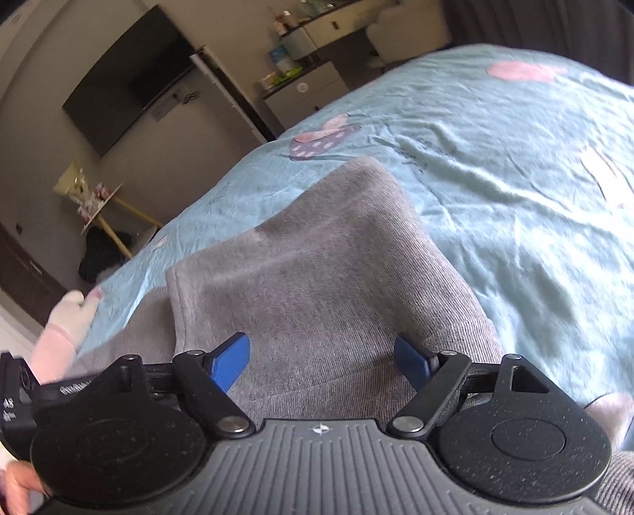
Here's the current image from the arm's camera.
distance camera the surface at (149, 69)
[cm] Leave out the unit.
126.6
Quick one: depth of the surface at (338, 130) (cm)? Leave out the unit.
47.0
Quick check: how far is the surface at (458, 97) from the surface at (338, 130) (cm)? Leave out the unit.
21.3
